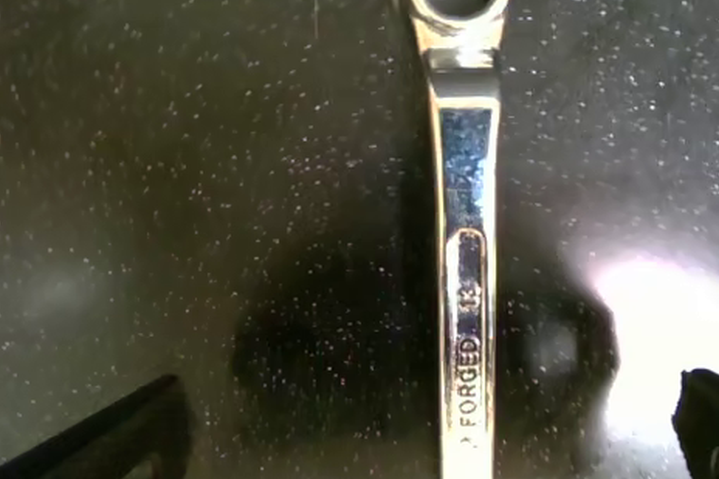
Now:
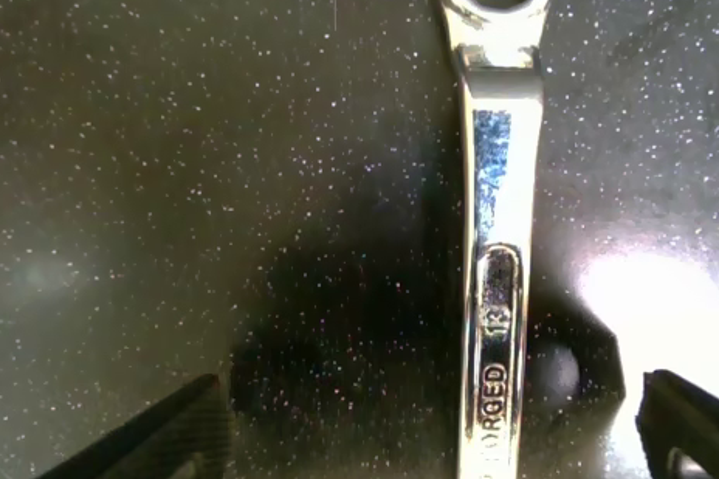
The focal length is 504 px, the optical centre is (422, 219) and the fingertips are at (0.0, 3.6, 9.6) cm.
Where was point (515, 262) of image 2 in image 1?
[482, 244]
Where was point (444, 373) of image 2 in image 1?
[427, 349]
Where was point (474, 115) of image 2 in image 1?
[440, 113]
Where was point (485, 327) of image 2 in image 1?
[458, 303]
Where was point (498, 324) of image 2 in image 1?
[469, 300]
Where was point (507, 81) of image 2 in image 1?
[468, 81]
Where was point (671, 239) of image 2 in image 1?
[632, 219]
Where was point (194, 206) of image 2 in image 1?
[195, 205]
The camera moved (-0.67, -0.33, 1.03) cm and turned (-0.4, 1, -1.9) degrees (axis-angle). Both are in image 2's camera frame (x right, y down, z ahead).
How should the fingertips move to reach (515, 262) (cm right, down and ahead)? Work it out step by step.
Match in image 1: (482, 244)
Lens distortion: small
Corrected for the turn = (482, 244) rotated by (0.4, -1, 1.9) degrees = (472, 242)
Parallax in x = 472 - 515 = -43 px
Pixels from centre = 472 - 422 = 50 px
Depth = (focal length * move right - pixels from centre * move ahead) / parallax = (504 * (-0.67) - 50 * 1.03) / (-43) = (-337.68 - 51.5) / (-43) = -389.18 / (-43) = 9.1 cm
Right of the camera = (x - centre x) * depth / focal length = (515 - 422) * 9.1 / 504 = 1.7 cm
Down from the camera = (y - centre y) * depth / focal length = (262 - 219) * 9.1 / 504 = 0.8 cm
Offset = (right, down, depth) - fingertips = (1.7, 0.8, 9.1) - (0.0, 3.6, 9.6) = (1.7, -2.8, -0.5) cm
Between the fingers? no
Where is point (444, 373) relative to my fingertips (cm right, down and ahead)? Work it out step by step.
Match in image 1: (427, 349)
Lens distortion: small
Corrected for the turn = (427, 349) rotated by (0.4, -1, 1.9) degrees = (414, 345)
Parallax in x = 414 - 444 = -30 px
Pixels from centre = 414 - 422 = -8 px
Depth = (focal length * move right - pixels from centre * move ahead) / parallax = (504 * (-0.67) - (-8) * 1.03) / (-30) = (-337.68 - (-8.24)) / (-30) = -329.44 / (-30) = 11.0 cm
Right of the camera = (x - centre x) * depth / focal length = (444 - 422) * 11.0 / 504 = 0.5 cm
Down from the camera = (y - centre y) * depth / focal length = (373 - 219) * 11.0 / 504 = 3.4 cm
Offset = (right, down, depth) - fingertips = (0.5, 3.4, 11.0) - (0.0, 3.6, 9.6) = (0.5, -0.2, 1.4) cm
Between the fingers? maybe
